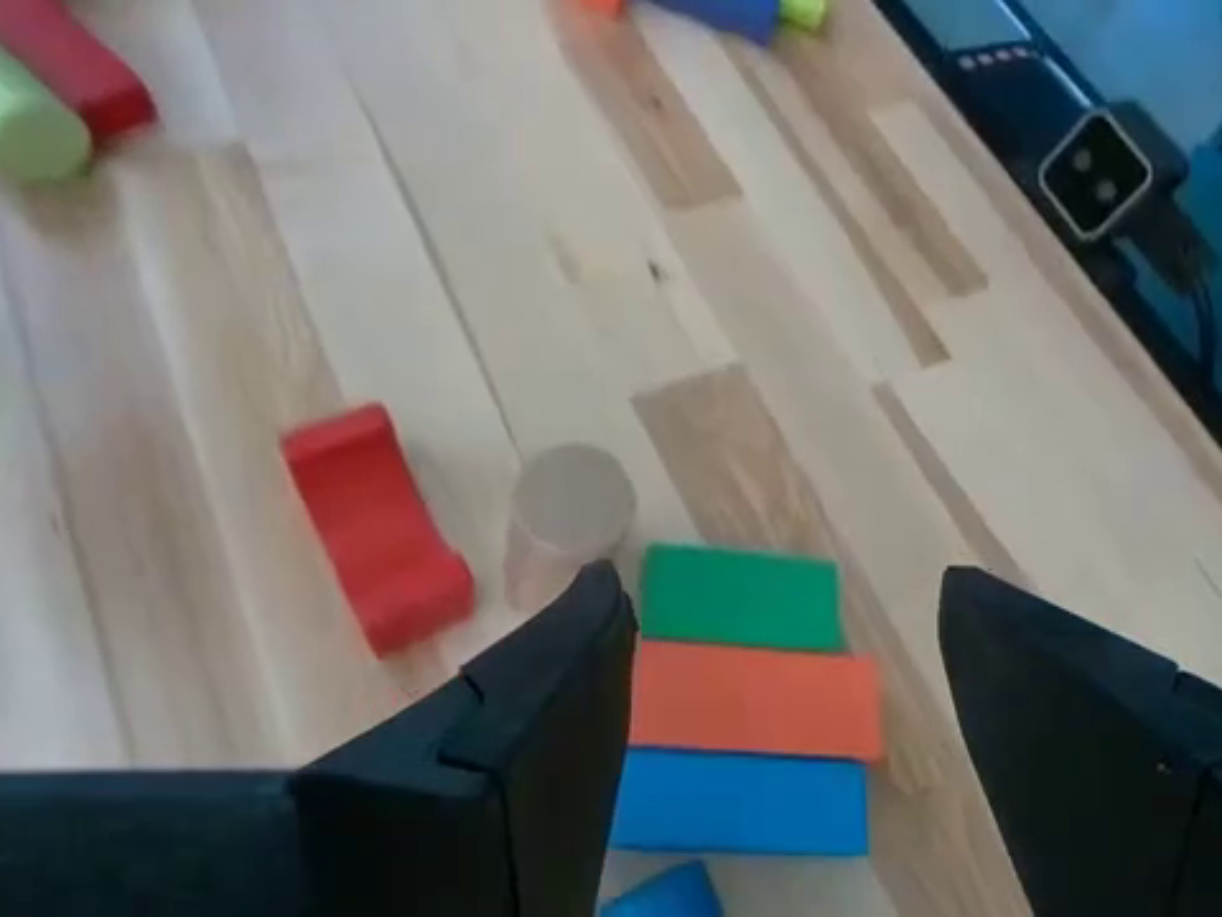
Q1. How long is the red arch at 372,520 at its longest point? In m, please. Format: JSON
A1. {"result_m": 0.066}

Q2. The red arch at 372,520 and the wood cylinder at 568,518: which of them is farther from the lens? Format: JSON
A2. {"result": "red arch"}

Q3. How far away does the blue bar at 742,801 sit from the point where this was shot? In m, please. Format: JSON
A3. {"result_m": 0.221}

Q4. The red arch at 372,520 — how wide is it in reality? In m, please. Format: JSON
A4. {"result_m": 0.029}

